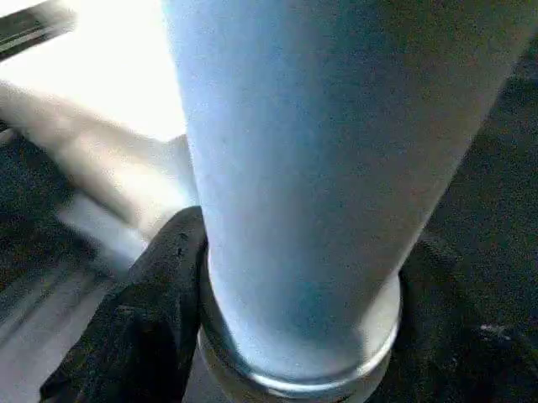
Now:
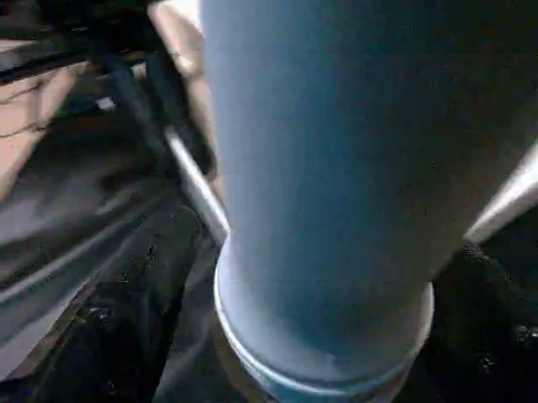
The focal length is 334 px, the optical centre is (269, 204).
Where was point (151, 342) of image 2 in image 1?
on the gripper
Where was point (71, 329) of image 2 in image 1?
on the gripper
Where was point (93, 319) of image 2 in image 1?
on the gripper
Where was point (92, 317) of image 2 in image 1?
on the gripper
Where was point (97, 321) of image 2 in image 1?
on the gripper
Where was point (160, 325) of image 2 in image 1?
on the gripper
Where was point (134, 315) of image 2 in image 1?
on the gripper
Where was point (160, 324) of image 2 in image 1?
on the gripper
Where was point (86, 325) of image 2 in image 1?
on the gripper
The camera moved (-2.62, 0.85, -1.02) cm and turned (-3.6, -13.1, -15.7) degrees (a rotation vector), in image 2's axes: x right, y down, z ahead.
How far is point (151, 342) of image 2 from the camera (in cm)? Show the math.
In image 1: it moves with the camera, so can't triangulate
Depth ≈ 6.6 cm
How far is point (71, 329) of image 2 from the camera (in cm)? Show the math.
In image 1: it moves with the camera, so can't triangulate
Depth ≈ 5.9 cm
